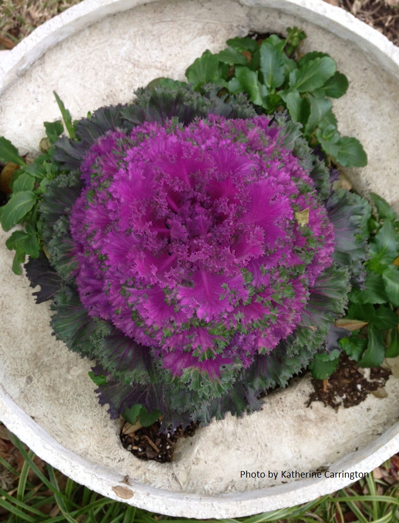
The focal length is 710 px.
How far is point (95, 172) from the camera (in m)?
0.64
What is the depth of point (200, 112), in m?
0.67
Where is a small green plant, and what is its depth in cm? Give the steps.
Location: (284, 87)
Endpoints: (206, 51), (366, 155)
Size in the image = sqrt((366 - 206)^2 + (155 - 51)^2) = 191 px
True size ≈ 19.9 cm
Distance = focal length * true size / size in the image = 710 * 19.9 / 191 = 74.0 cm
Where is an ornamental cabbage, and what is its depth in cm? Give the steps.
Location: (195, 253)
Endpoints: (151, 88), (240, 412)
Size in the image = sqrt((240 - 151)^2 + (412 - 88)^2) = 336 px
True size ≈ 29.5 cm
Distance = focal length * true size / size in the image = 710 * 29.5 / 336 = 62.3 cm
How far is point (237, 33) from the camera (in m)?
0.77
